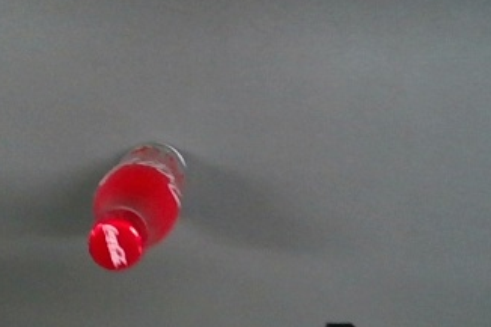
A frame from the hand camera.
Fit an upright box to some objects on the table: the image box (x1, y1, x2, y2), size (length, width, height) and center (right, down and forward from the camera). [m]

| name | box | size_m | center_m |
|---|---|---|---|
| red bottle | [89, 143, 185, 270] | [0.043, 0.040, 0.184] | [-0.062, 0.013, 0.363] |

